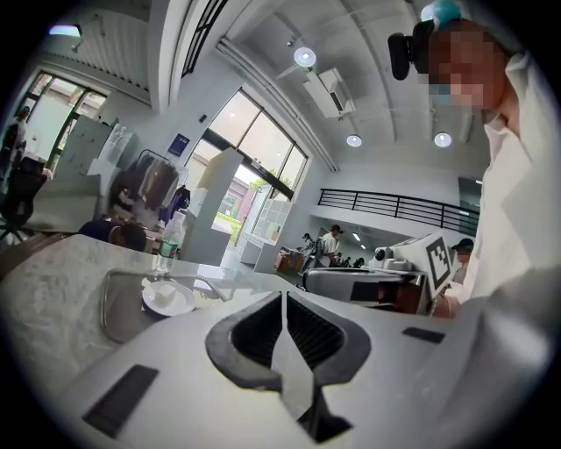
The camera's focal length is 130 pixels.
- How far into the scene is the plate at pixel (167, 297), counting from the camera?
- Around 0.9 ft
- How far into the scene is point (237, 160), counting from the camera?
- Around 5.8 ft
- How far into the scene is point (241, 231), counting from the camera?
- Around 14.0 ft
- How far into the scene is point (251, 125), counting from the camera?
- Around 11.0 ft
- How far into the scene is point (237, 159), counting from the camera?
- Around 5.8 ft
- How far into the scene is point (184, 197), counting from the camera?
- Around 7.4 ft
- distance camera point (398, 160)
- Around 12.4 ft
